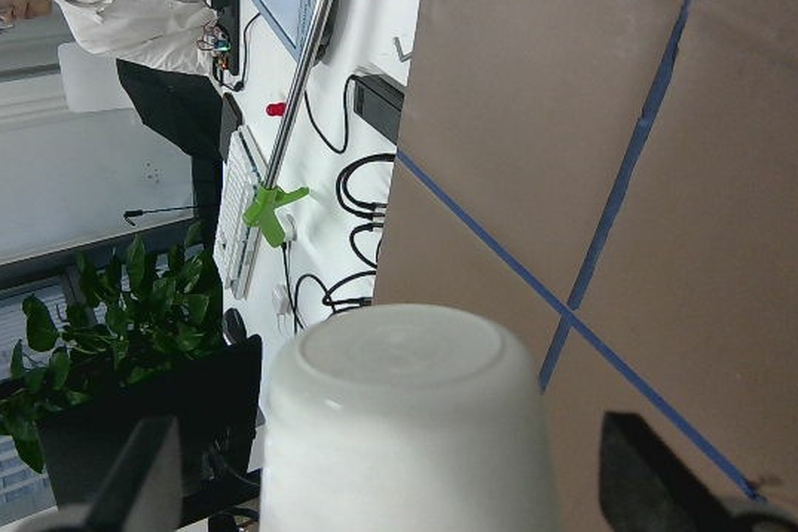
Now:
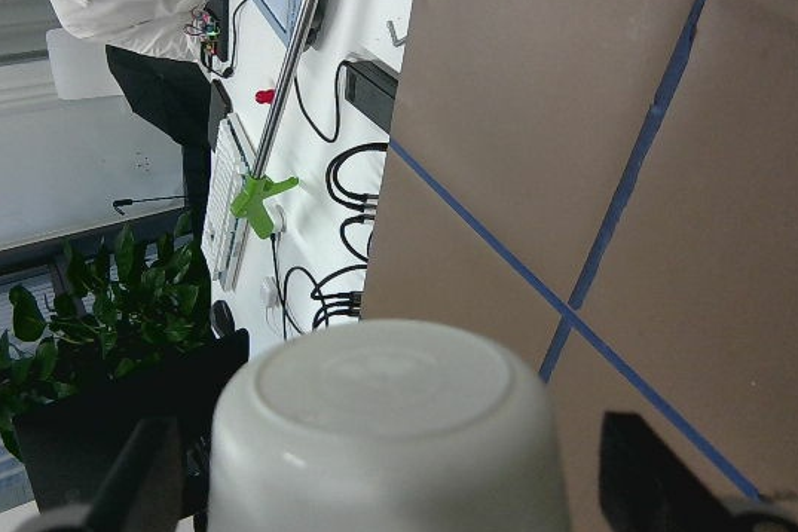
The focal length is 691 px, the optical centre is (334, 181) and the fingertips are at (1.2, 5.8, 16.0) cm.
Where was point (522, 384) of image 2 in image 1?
[511, 348]
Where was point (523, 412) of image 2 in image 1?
[512, 369]
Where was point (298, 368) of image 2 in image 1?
[334, 340]
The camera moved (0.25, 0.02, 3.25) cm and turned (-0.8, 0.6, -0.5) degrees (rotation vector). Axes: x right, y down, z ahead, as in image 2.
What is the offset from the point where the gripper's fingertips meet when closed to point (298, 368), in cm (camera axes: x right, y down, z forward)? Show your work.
Match in image 1: (334, 340)
Lens distortion: small
Without the rotation = (334, 340) rotated by (0.8, -0.6, 0.5) degrees = (325, 330)
Disparity in y = 330 − 368 = -38 px
Pixels from centre = 330 − 181 = 149 px
Depth = (focal length × move down − pixels from centre × move ahead) / disparity = (691 × 0.02 − 149 × 3.25) / (-38) = (13.82 − 484.25) / (-38) = -470.43 / (-38) = 12.4 cm
Right of the camera = (x − centre x) × depth / focal length = (298 − 334) × 12.4 / 691 = -0.6 cm
Down from the camera = (y − centre y) × depth / focal length = (368 − 181) × 12.4 / 691 = 3.4 cm
Offset = (right, down, depth) − fingertips = (-0.6, 3.4, 12.4) − (1.2, 5.8, 16.0) = (-1.8, -2.4, -3.6) cm
Between the fingers? no
